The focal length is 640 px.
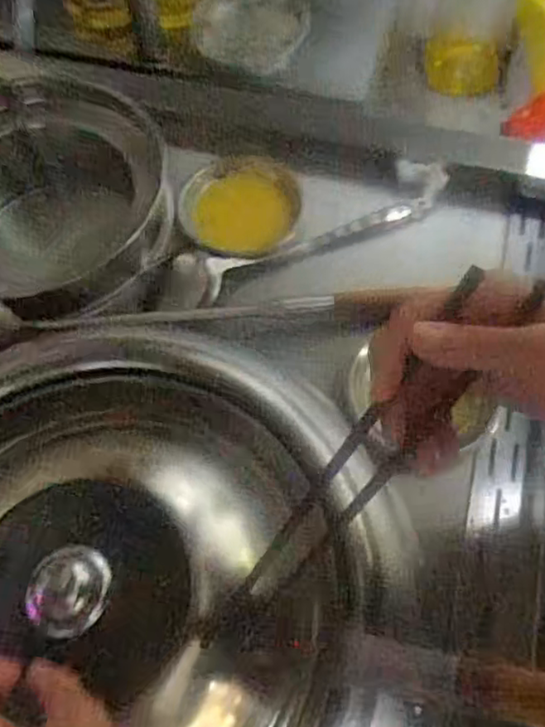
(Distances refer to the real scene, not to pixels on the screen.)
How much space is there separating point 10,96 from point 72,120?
72 mm

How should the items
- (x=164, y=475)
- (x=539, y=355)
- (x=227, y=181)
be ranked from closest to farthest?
1. (x=539, y=355)
2. (x=164, y=475)
3. (x=227, y=181)

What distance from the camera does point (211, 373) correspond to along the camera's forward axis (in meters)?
0.575

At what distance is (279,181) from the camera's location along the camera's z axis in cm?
76.3

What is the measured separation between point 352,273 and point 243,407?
0.885 feet

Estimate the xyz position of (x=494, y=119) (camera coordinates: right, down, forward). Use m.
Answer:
(0.661, -0.724, 1.880)

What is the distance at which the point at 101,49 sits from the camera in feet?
2.897

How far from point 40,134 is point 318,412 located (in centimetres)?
48.6

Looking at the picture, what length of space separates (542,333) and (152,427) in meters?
0.344

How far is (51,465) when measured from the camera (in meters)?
0.535

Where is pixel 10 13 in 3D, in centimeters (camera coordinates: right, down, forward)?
(-33.4, -44.5, 80.8)

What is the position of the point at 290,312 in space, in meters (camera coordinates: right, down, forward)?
(0.019, -0.053, 0.666)

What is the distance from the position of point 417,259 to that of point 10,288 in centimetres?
50.9

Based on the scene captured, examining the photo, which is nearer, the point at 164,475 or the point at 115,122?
the point at 164,475

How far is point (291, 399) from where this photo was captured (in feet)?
1.957

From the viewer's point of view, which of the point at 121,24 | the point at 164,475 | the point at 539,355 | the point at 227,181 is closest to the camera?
the point at 539,355

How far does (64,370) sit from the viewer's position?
22.49 inches

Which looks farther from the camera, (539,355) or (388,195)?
(388,195)

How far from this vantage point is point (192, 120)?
2.693 ft

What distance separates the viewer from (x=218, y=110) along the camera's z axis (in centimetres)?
80.7

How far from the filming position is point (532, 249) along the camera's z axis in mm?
739

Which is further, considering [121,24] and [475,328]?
[121,24]

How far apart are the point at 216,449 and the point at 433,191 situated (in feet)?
1.431
